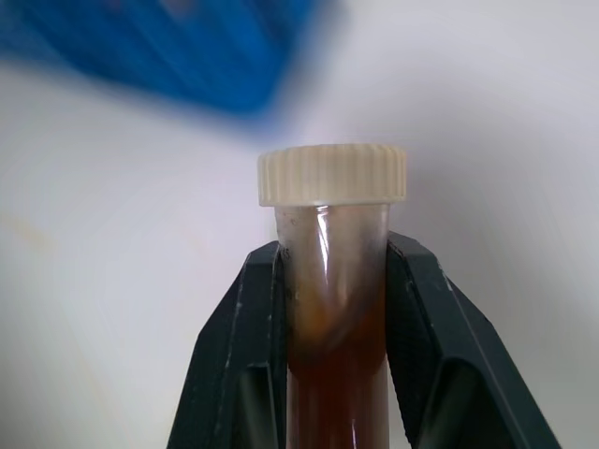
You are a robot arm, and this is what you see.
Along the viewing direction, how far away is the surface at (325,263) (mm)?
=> It's roughly 77 millimetres from the lens.
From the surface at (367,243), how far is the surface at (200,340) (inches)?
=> Approximately 1.5 inches.
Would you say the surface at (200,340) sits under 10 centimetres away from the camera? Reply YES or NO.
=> YES
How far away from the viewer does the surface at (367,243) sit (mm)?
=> It's 78 millimetres away.
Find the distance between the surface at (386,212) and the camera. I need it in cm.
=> I'd say 8.2 centimetres.
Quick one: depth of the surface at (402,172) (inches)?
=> About 3.3 inches.
